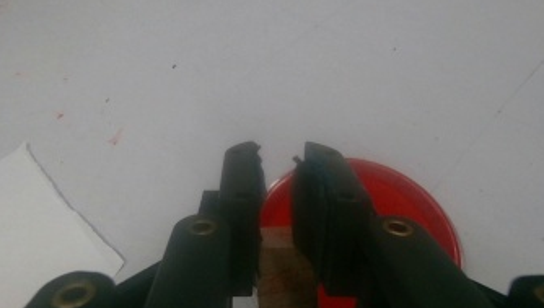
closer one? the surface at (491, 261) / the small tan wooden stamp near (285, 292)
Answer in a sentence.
Pretty sure it's the small tan wooden stamp near (285, 292).
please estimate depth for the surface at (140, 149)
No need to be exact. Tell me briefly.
0.18 m or so.
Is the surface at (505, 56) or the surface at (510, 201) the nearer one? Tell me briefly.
The surface at (510, 201), by the look of it.
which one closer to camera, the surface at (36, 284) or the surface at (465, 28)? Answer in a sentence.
The surface at (36, 284) is the nearer one.
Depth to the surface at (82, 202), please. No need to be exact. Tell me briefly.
Approximately 0.16 m.
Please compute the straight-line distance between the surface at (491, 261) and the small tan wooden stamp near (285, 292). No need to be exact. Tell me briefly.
Just about 0.10 m.
